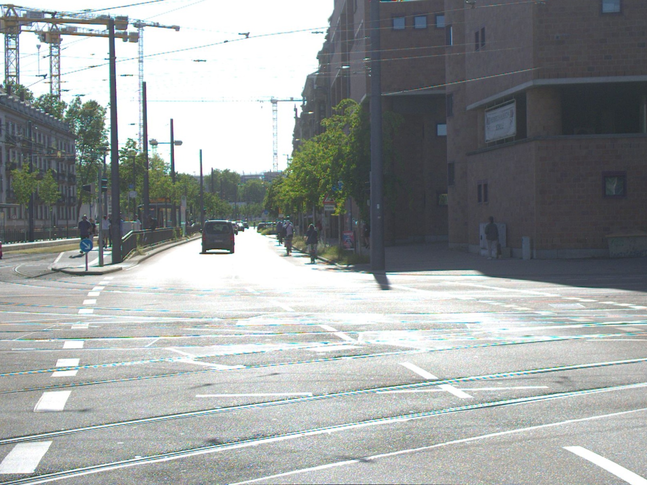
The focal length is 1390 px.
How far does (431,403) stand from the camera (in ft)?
38.6

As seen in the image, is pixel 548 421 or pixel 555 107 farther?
pixel 555 107

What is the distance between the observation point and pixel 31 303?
90.7 feet

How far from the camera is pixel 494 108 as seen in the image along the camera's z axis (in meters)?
61.0

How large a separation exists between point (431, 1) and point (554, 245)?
95.0 feet

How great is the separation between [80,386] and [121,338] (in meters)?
5.20

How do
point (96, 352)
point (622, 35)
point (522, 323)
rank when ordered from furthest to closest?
1. point (622, 35)
2. point (522, 323)
3. point (96, 352)

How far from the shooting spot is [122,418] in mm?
11394

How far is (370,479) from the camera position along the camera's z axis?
8.27 m

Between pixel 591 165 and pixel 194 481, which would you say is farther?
pixel 591 165

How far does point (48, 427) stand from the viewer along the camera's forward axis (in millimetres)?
10919

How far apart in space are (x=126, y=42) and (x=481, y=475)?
49.6 meters

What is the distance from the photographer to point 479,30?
6239cm

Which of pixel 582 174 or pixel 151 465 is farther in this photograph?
pixel 582 174

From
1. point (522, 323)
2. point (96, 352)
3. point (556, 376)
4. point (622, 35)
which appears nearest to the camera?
point (556, 376)

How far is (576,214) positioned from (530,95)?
7176mm

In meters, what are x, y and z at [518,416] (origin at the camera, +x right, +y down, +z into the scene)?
(1.54, 1.36, 10.93)

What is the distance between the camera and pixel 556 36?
1992 inches

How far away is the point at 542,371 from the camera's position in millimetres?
13943

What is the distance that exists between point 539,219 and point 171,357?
37222 millimetres

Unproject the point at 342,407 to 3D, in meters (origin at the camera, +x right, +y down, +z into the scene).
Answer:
(0.16, 1.41, 11.94)

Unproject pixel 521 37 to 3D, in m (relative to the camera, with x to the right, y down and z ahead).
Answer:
(7.79, -8.02, 54.47)

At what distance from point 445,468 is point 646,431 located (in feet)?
6.12
